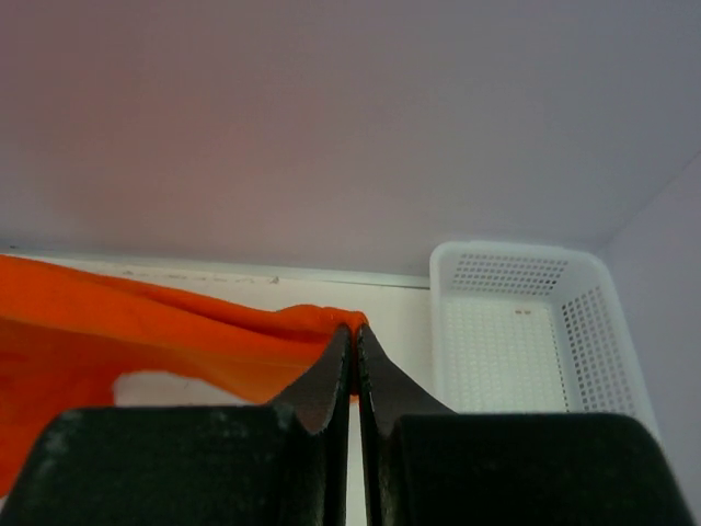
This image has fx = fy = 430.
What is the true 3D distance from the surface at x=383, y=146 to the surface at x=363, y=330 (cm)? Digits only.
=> 37.3
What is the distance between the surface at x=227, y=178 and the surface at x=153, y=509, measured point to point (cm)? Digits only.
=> 53.4
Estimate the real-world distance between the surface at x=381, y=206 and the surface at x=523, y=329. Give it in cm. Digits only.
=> 30.7
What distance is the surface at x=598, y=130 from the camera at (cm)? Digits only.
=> 44.6
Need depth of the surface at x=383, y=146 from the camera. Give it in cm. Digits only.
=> 47.4
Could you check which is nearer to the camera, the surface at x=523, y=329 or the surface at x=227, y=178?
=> surface at x=227, y=178
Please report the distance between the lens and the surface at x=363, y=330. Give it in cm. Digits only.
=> 13.6
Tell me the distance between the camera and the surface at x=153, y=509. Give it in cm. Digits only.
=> 3.0
